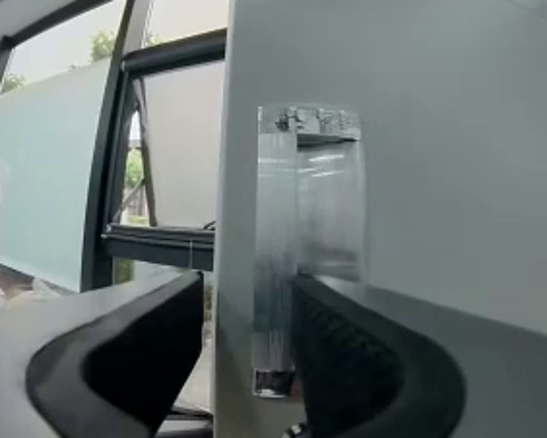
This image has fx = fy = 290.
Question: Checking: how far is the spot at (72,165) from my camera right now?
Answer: 1.30 m

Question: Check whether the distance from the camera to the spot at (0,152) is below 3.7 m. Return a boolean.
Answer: true

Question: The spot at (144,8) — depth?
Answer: 1.18 m

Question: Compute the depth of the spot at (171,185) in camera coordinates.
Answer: 1.25 m

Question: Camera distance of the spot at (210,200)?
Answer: 1.19 m

